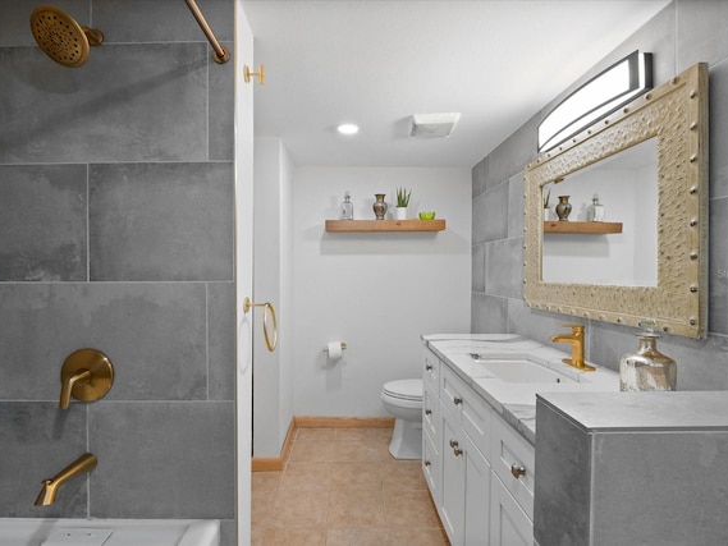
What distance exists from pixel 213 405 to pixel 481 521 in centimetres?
108

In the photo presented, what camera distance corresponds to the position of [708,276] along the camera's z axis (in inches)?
49.0

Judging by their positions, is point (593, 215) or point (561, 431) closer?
point (561, 431)

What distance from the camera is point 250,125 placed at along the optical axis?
61.8 inches

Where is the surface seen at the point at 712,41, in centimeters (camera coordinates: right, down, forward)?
(103, -68, 124)

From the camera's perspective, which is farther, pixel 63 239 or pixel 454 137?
pixel 454 137

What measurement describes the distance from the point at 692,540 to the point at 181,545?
127 cm

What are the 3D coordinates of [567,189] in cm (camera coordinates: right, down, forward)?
(100, -41, 206)

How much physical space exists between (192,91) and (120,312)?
2.44ft

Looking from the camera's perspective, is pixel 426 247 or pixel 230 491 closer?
pixel 230 491

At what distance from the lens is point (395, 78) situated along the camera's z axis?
1937mm

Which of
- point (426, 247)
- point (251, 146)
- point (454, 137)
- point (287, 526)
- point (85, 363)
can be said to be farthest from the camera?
point (426, 247)

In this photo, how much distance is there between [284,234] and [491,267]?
1562 millimetres

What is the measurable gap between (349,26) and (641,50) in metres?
1.08

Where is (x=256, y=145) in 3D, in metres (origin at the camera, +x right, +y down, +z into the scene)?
(-0.74, -0.88, 2.84)

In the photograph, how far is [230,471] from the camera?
1.33 metres

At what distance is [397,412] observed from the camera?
9.72ft

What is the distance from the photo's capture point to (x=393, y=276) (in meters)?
3.60

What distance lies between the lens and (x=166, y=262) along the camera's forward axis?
1314 millimetres

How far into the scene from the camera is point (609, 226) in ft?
5.78

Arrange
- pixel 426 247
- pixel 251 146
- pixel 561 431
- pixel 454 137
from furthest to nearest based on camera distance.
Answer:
pixel 426 247 → pixel 454 137 → pixel 251 146 → pixel 561 431

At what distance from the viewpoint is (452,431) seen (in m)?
1.95

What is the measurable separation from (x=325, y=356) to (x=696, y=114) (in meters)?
2.93
